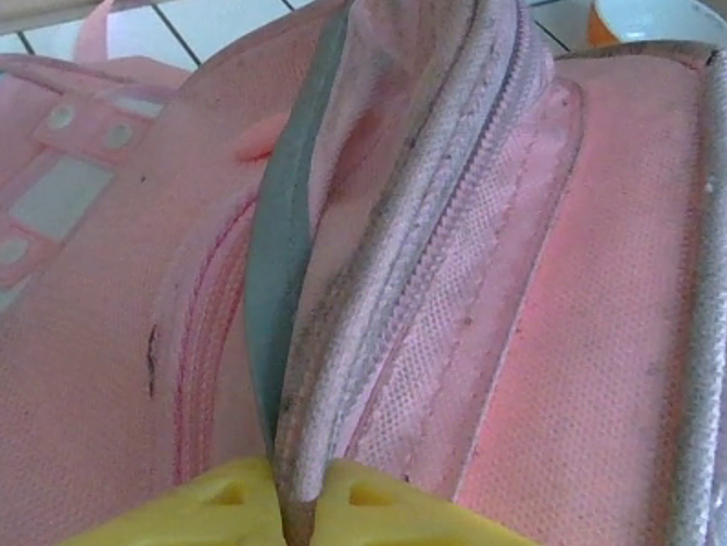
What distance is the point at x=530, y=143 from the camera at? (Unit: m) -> 0.137
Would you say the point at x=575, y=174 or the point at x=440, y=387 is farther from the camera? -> point at x=575, y=174
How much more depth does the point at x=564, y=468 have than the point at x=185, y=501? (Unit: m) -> 0.030
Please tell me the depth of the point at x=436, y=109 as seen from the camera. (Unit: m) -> 0.114
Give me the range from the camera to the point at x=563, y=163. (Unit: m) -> 0.141
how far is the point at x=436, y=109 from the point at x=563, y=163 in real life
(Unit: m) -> 0.038
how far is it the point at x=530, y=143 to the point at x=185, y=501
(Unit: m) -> 0.091
